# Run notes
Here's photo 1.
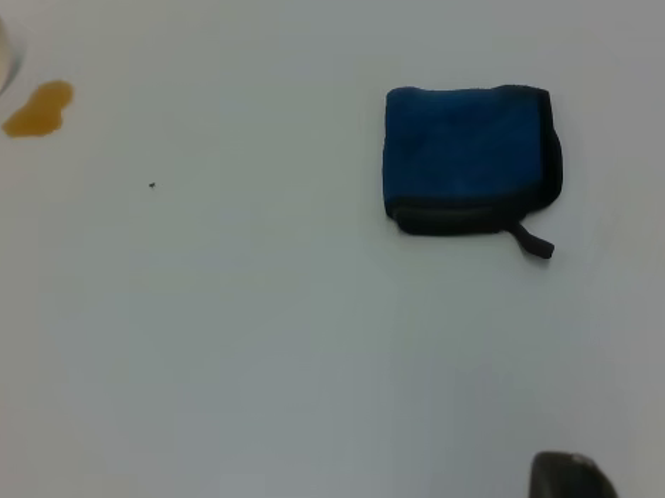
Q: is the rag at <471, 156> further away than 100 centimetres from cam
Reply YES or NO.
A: NO
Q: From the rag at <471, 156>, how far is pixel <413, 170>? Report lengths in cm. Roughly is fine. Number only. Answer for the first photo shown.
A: 4
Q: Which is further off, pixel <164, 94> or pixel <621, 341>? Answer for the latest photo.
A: pixel <164, 94>
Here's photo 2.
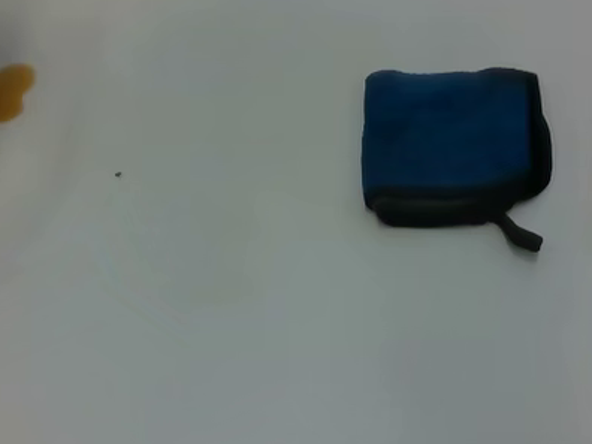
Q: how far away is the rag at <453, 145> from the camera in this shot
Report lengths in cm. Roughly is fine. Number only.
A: 58
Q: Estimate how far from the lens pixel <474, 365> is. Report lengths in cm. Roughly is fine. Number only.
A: 51
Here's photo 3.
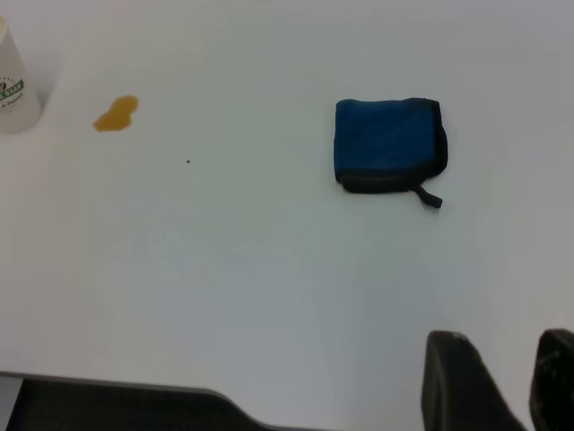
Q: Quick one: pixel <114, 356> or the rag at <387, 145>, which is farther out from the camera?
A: rag at <387, 145>
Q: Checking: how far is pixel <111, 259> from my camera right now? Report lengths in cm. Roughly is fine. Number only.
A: 54
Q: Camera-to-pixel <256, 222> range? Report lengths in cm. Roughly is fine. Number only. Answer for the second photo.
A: 57
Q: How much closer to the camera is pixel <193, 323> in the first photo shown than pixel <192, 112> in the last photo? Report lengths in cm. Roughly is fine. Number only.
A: 10
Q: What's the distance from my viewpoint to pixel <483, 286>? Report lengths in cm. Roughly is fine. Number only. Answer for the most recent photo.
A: 50
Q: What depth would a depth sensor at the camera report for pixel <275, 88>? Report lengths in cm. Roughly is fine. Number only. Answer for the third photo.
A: 65
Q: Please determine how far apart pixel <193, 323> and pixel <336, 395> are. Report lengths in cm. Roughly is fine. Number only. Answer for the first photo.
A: 10
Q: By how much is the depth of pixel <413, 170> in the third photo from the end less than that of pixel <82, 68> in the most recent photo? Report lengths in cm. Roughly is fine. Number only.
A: 10
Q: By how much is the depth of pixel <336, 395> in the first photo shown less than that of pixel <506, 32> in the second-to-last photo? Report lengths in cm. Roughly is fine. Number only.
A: 15
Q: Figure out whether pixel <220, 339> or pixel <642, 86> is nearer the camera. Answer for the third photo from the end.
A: pixel <220, 339>
